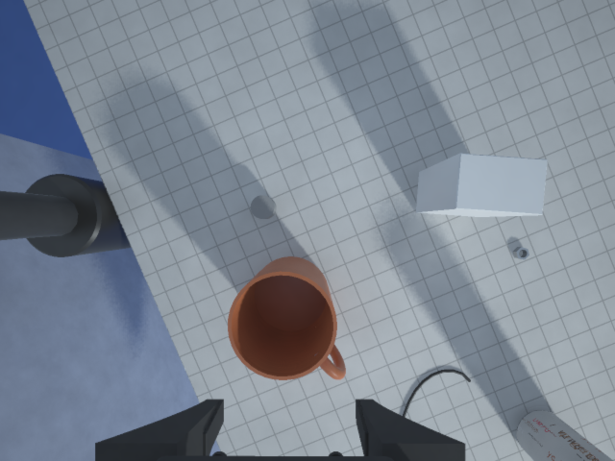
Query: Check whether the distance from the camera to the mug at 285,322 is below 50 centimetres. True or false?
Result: true
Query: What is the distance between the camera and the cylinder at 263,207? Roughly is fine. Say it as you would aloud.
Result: thirty-two centimetres
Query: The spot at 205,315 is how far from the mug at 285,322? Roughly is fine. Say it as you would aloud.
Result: nine centimetres
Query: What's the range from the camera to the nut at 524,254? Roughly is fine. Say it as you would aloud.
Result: thirty-four centimetres
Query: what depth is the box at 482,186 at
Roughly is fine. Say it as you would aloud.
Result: twenty-four centimetres
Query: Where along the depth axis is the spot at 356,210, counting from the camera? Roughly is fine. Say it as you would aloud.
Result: thirty-four centimetres
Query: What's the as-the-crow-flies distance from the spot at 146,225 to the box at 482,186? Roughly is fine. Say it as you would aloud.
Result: thirty-four centimetres
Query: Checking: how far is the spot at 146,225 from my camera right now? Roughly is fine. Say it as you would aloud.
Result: thirty-four centimetres
